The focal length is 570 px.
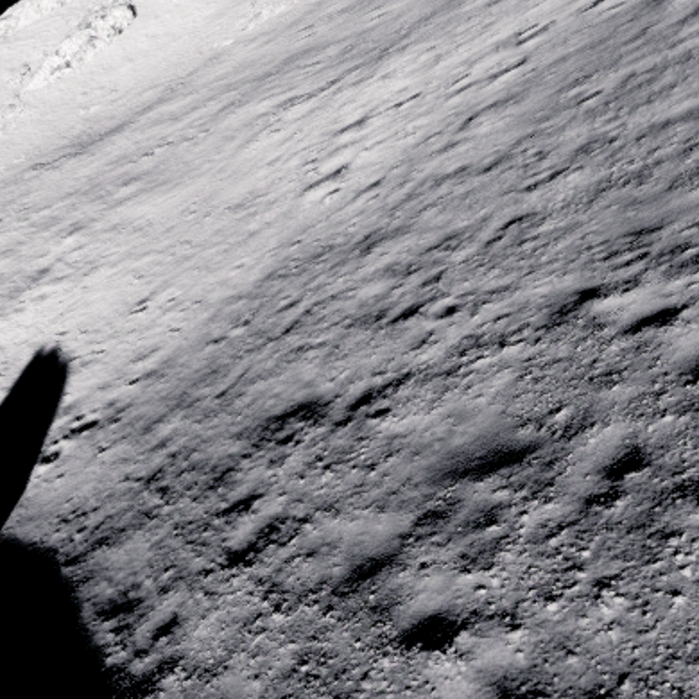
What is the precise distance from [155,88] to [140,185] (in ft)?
72.5

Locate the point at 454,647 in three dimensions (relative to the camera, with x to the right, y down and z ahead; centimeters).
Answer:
(91, 261, 490)

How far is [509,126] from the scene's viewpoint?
13254 millimetres

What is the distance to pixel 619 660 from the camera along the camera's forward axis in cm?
413

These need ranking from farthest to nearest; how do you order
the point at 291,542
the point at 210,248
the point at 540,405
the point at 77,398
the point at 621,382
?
the point at 210,248, the point at 77,398, the point at 291,542, the point at 540,405, the point at 621,382

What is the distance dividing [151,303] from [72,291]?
21.9 feet

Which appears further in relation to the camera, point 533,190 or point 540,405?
point 533,190

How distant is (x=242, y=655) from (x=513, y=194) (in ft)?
29.1

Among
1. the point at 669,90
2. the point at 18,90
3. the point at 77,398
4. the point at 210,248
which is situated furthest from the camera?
the point at 18,90

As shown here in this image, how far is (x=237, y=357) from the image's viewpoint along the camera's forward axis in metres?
13.0

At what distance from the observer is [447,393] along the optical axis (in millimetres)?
7765

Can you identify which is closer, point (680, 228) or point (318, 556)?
point (318, 556)

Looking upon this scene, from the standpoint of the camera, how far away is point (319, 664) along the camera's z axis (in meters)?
5.55

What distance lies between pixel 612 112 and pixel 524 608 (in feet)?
31.3

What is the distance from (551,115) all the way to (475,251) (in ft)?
14.2

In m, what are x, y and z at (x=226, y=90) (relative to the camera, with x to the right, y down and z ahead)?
(-7.47, -15.50, 35.25)

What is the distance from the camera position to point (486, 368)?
768 cm

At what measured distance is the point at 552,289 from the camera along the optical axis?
8.12 metres

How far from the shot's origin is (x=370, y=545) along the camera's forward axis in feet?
21.1

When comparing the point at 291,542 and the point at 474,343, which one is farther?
the point at 474,343

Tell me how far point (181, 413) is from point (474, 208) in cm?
747

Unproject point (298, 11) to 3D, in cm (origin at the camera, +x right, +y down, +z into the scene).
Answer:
(-397, -2540, 4488)

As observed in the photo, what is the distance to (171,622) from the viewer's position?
736 cm
